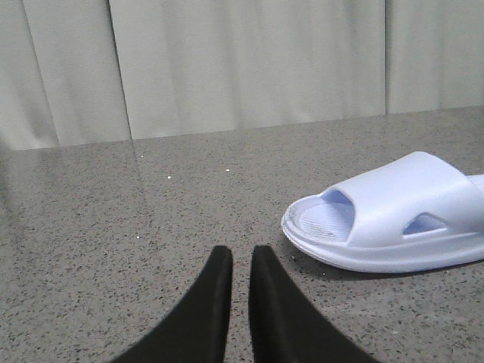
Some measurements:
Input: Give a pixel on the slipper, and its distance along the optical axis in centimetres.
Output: (393,219), 24.8 centimeters
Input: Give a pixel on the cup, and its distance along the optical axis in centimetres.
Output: not visible
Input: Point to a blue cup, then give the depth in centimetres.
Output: can't see any blue cup
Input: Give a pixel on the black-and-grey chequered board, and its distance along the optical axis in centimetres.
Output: no black-and-grey chequered board in this image
